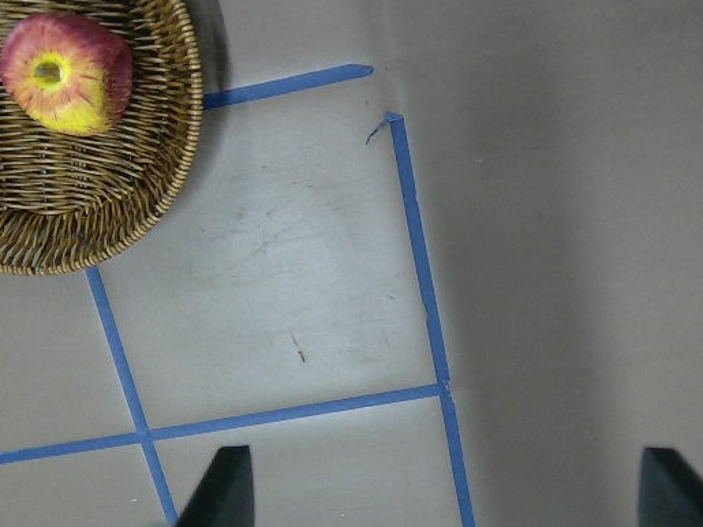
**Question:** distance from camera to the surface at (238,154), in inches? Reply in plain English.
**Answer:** The surface at (238,154) appears at a camera distance of 16.9 in.

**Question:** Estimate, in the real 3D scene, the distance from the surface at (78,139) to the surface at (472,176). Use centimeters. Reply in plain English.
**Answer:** The direct distance between the surface at (78,139) and the surface at (472,176) works out to 26.3 cm.

